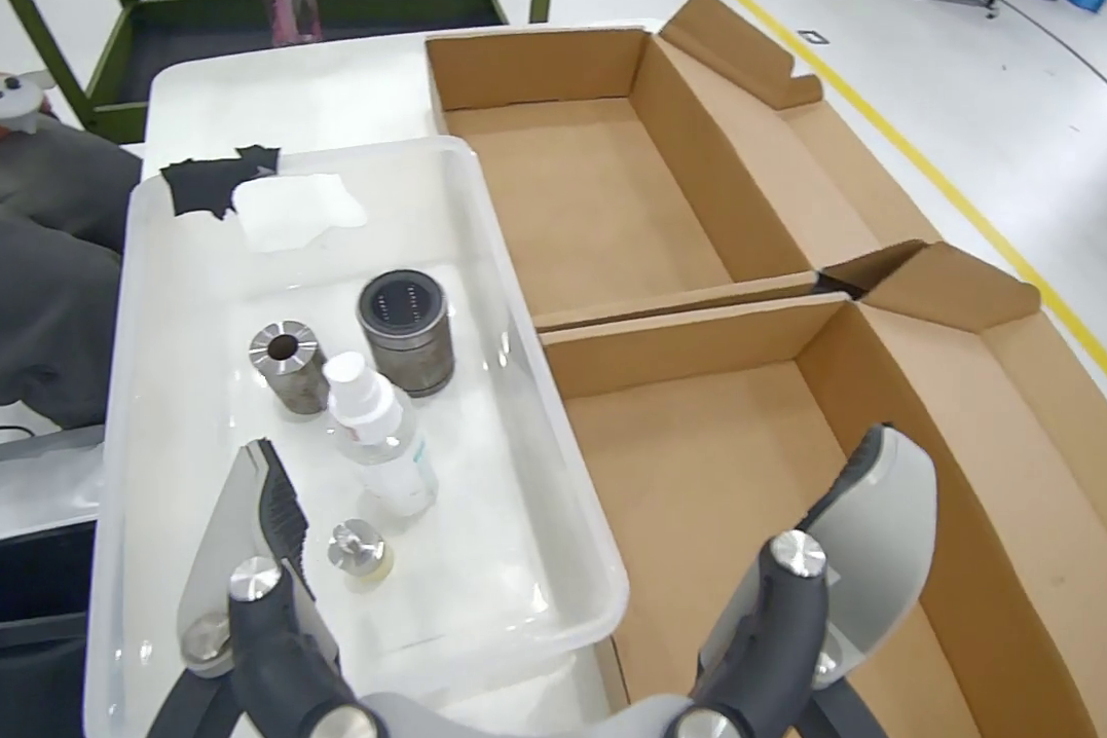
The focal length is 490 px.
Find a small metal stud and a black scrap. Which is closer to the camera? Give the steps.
Small metal stud: pixel (357, 552), depth ≈ 23.9 cm
Black scrap: pixel (205, 179), depth ≈ 27.9 cm
Compare the depths: 23.9 < 27.9
Closer to the camera: small metal stud
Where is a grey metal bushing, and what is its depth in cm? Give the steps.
Location: (282, 367)
Edge pixels: (269, 386), (321, 349)
Span in pixels = √((321 − 269)² + (386 − 349)²) = 64 px
Real span ≈ 3.6 cm
Distance = focal length × real span ÷ span in pixels = 490 × 3.6 ÷ 64 = 27.6 cm
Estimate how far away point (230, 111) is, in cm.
45.4
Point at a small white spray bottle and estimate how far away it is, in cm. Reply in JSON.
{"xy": [379, 434], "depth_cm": 20.7}
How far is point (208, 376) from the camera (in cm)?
31.9
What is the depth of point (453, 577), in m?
0.283
